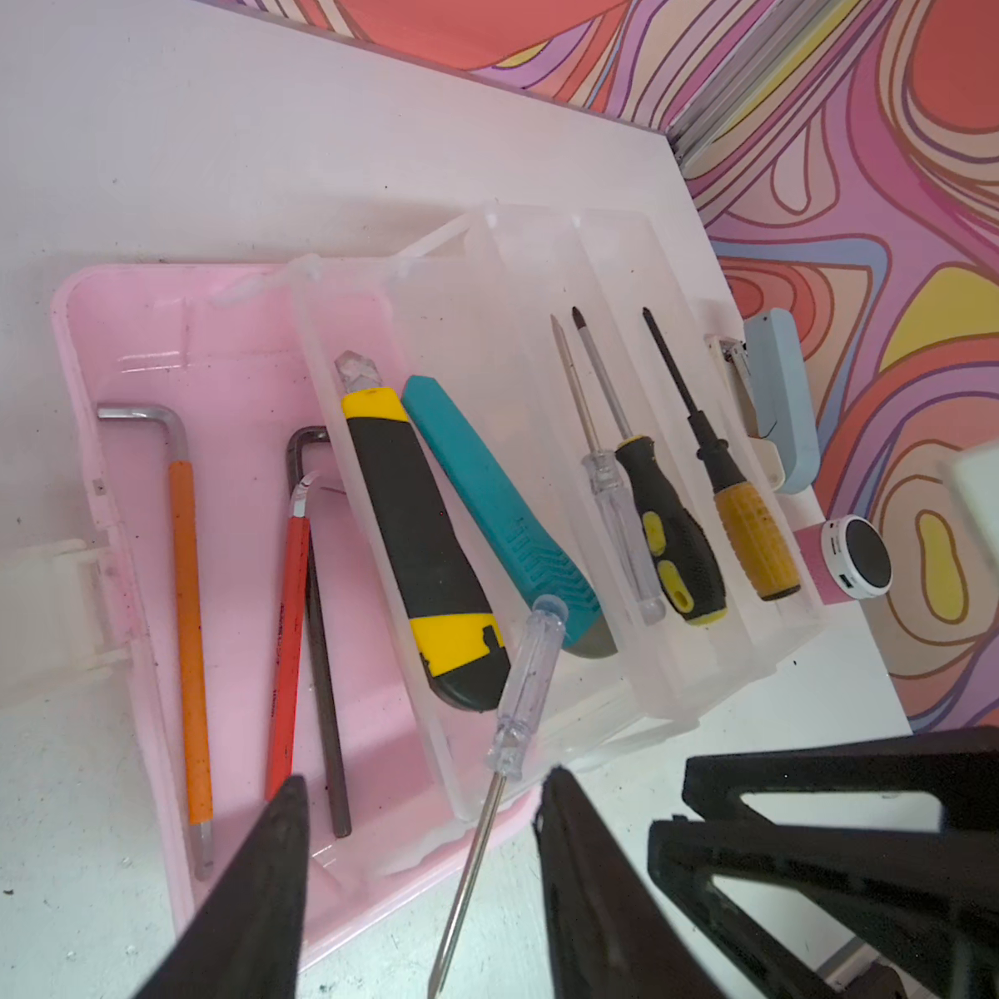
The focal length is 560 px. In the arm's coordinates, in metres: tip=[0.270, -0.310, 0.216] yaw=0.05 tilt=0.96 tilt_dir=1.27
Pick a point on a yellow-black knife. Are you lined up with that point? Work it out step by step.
Yellow-black knife: pixel (417, 519)
Spot straight below the gripper: (227, 777)
Error right in the image ≈ 0.053 m
Error up in the image ≈ 0.096 m
Image right, in the arm's axes = (cos(yaw), sin(yaw)) = (cos(0.05), sin(0.05)) = (0.999, 0.050)
Image up, in the arm's axes = (-sin(yaw), cos(yaw)) = (-0.050, 0.999)
Move = error right × image right + error up × image up = 0.053 × (0.999, 0.050) + 0.096 × (-0.050, 0.999) = (0.048, 0.099) m
New position = tip + move = (0.270, -0.310) + (0.048, 0.099) = (0.318, -0.211) m
Length of the move = √(0.048² + 0.099²) = 0.110 m
Lined up (within 0.02 m)? 0.110 ≥ 0.02, so no
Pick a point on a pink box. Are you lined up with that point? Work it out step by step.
Pink box: pixel (240, 390)
Spot straight below the gripper: (227, 777)
Error right in the image ≈ -0.018 m, after correcting for the viewing angle (in raw pixels, the point is right of the landing spot)
Error up in the image ≈ 0.190 m
Image right, in the arm's axes = (cos(yaw), sin(yaw)) = (cos(0.05), sin(0.05)) = (0.999, 0.050)
Image up, in the arm's axes = (-sin(yaw), cos(yaw)) = (-0.050, 0.999)
Move = error right × image right + error up × image up = -0.018 × (0.999, 0.050) + 0.190 × (-0.050, 0.999) = (-0.027, 0.189) m
New position = tip + move = (0.270, -0.310) + (-0.027, 0.189) = (0.243, -0.121) m
Length of the move = √((-0.027)² + 0.189²) = 0.191 m
Lined up (within 0.02 m)? 0.191 ≥ 0.02, so no
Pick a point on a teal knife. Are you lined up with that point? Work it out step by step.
Teal knife: pixel (489, 494)
Spot straight below the gripper: (227, 777)
Error right in the image ≈ 0.092 m
Error up in the image ≈ 0.115 m
Image right, in the arm's axes = (cos(yaw), sin(yaw)) = (cos(0.05), sin(0.05)) = (0.999, 0.050)
Image up, in the arm's axes = (-sin(yaw), cos(yaw)) = (-0.050, 0.999)
Move = error right × image right + error up × image up = 0.092 × (0.999, 0.050) + 0.115 × (-0.050, 0.999) = (0.086, 0.119) m
New position = tip + move = (0.270, -0.310) + (0.086, 0.119) = (0.356, -0.191) m
Length of the move = √(0.086² + 0.119²) = 0.147 m
Lined up (within 0.02 m)? 0.147 ≥ 0.02, so no
